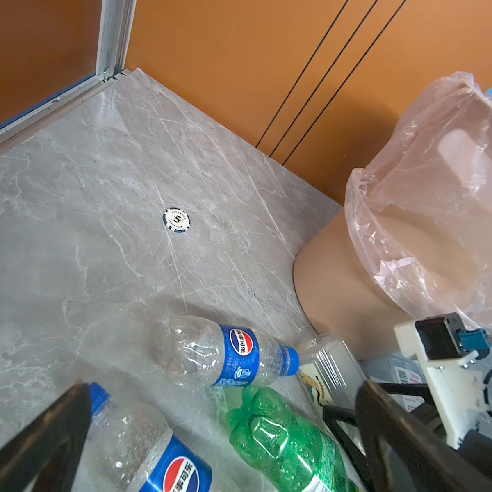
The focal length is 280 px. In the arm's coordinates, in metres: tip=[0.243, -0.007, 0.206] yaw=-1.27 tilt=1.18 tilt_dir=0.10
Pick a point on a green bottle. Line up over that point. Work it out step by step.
Green bottle: at (276, 441)
Spot straight below the gripper: (130, 440)
Error right in the picture ≈ 0.117 m
Error up in the picture ≈ 0.002 m
Picture right, in the arm's axes = (cos(yaw), sin(yaw)) = (cos(-1.27), sin(-1.27)) = (0.296, -0.955)
Picture up, in the arm's axes = (-sin(yaw), cos(yaw)) = (0.955, 0.296)
Move = error right × picture right + error up × picture up = 0.117 × (0.296, -0.955) + 0.002 × (0.955, 0.296) = (0.037, -0.111) m
Target = tip + move = (0.243, -0.007) + (0.037, -0.111) = (0.280, -0.118) m
Length of the move = √(0.037² + (-0.111)²) = 0.117 m
Lined up before moving (within 0.02 m)? 0.117 ≥ 0.02, so no
